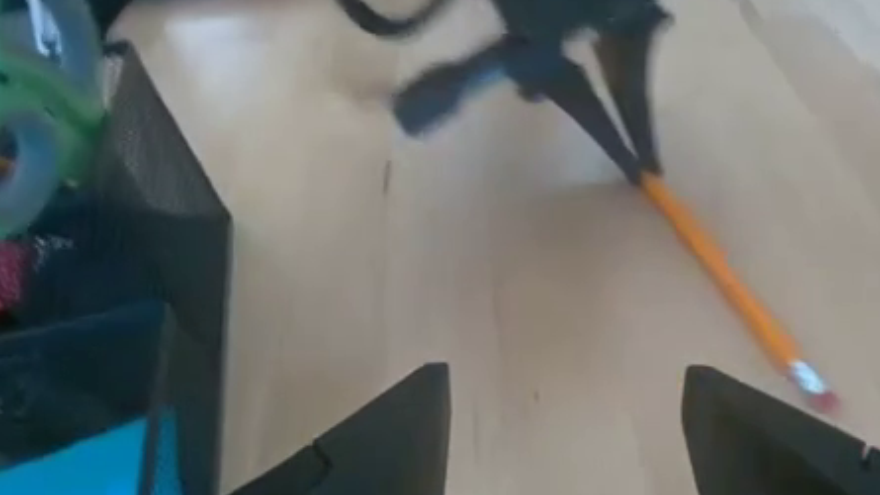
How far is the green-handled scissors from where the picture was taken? 18.4cm
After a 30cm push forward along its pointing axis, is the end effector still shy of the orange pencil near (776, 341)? no
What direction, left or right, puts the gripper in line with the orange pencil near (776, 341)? right
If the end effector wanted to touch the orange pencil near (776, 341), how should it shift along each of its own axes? 9.1cm right, 4.8cm down, 13.2cm forward
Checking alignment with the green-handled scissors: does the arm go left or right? left
